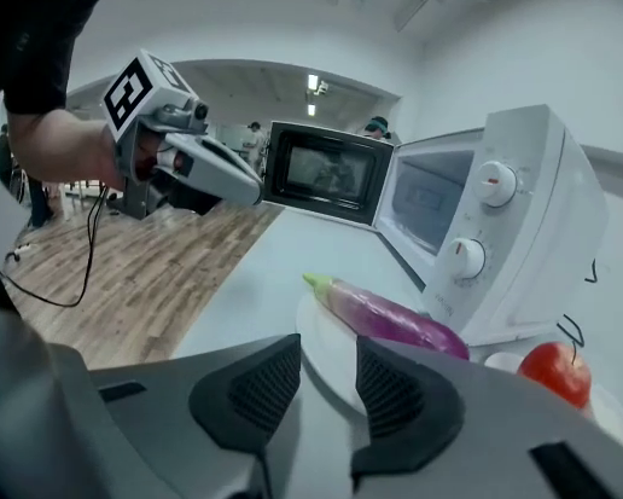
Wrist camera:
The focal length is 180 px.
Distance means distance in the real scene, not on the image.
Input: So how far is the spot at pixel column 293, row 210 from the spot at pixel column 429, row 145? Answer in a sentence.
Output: From the spot at pixel column 293, row 210 to the spot at pixel column 429, row 145 it is 16.1 in.
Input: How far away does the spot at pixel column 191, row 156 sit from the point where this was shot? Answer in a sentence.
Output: The photo places the spot at pixel column 191, row 156 at a depth of 5.4 in.
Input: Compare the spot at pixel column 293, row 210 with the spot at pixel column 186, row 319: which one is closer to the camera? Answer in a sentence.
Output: Weighing the spot at pixel column 293, row 210 against the spot at pixel column 186, row 319 for camera distance, the nearer is the spot at pixel column 293, row 210.
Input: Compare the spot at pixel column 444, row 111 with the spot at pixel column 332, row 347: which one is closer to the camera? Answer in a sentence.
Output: Between the spot at pixel column 444, row 111 and the spot at pixel column 332, row 347, the one closer to the camera is the spot at pixel column 332, row 347.
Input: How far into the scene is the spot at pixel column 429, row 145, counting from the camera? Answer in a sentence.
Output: The distance from the camera to the spot at pixel column 429, row 145 is 11.0 in.
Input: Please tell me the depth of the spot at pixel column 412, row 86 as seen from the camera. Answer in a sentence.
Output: From the look of it, the spot at pixel column 412, row 86 is 71.1 in from the camera.
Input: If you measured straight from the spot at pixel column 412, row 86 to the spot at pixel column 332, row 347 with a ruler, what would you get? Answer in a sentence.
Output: As the crow flies, the spot at pixel column 412, row 86 to the spot at pixel column 332, row 347 is 125.6 in.
